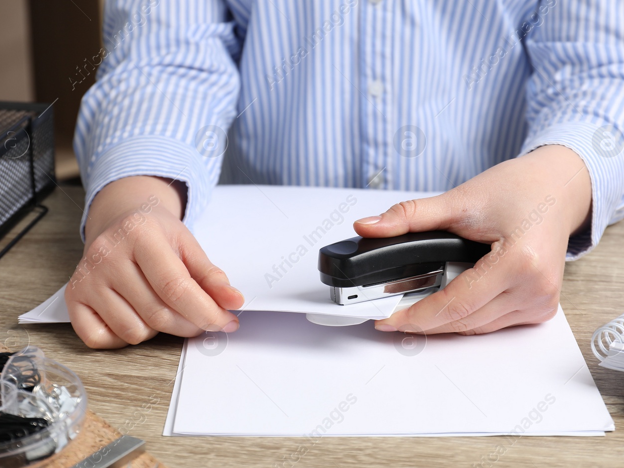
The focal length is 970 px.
Measured across, the black stapler at [392, 264] comes to 3.1 centimetres.
